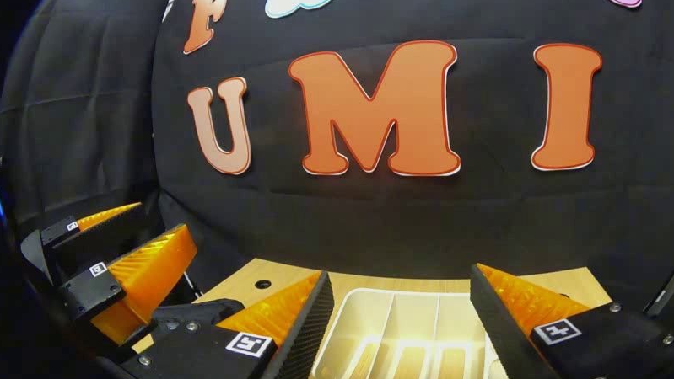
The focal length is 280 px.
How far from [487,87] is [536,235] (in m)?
0.427

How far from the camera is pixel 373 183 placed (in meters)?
0.617

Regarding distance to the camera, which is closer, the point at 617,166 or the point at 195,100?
the point at 617,166

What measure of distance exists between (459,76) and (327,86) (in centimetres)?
27.7

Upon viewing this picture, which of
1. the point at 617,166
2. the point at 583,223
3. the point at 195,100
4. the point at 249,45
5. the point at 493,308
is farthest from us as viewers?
the point at 195,100

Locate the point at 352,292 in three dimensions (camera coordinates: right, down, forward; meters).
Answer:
(0.020, 0.219, 0.474)

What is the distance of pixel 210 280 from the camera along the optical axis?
1.050 metres

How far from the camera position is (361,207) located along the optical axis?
2.177 feet

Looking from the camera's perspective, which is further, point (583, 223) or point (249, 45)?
point (249, 45)

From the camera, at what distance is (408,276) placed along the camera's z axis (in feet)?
2.398

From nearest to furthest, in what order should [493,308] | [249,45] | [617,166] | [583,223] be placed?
[493,308] → [617,166] → [583,223] → [249,45]

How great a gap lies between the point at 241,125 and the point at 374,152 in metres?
0.374

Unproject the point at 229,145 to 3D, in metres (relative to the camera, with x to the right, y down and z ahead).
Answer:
(-0.317, -0.135, 0.739)

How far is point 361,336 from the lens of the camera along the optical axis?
1.648ft

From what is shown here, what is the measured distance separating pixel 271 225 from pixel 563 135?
2.690 ft

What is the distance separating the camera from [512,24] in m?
0.343

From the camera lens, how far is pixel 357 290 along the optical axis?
0.473 m

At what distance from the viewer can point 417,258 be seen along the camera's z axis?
2.242 feet

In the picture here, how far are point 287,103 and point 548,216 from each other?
698 mm

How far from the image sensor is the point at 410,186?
1.919ft

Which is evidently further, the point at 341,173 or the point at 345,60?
the point at 341,173

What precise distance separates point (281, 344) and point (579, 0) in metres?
0.725

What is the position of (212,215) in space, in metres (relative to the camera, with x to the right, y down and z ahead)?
(-0.463, 0.117, 0.923)
